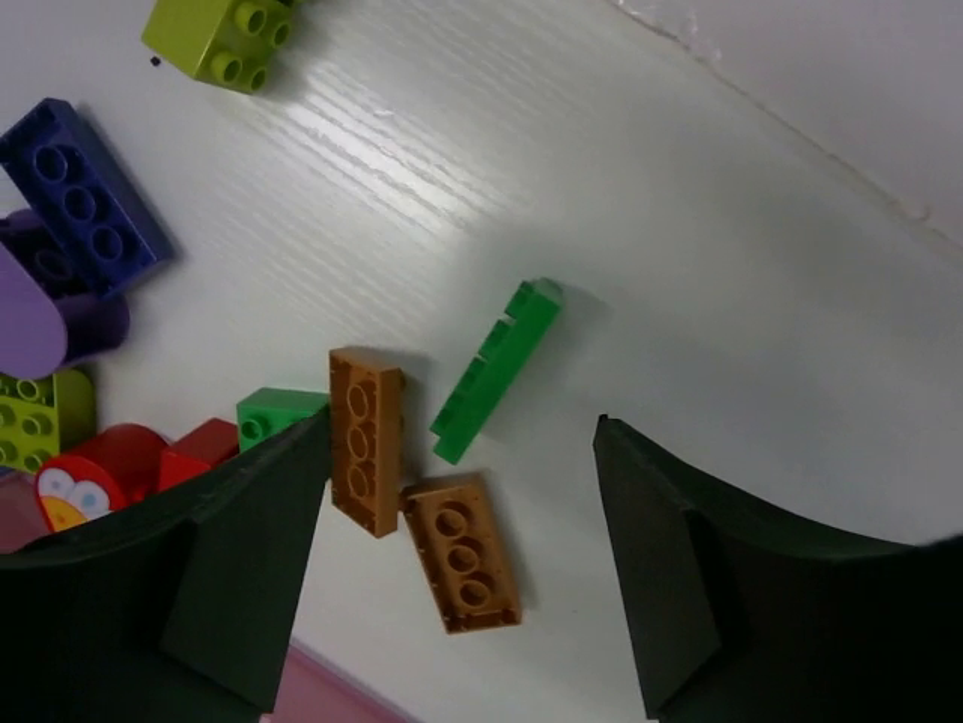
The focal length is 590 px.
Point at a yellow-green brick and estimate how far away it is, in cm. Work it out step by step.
Location: (226, 38)
Edges: (146, 47), (280, 47)
Apparent size = 280 - 146 = 134 px
Physical size: about 3.8 cm
Distance = focal length * physical size / apparent size = 590 * 3.8 / 134 = 16.7 cm
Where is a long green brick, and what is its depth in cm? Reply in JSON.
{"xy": [497, 369], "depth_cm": 18.3}
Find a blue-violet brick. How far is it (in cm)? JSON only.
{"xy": [83, 196], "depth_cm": 21.2}
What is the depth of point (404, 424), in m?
0.225
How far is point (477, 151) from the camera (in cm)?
19.5
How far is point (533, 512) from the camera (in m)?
0.230
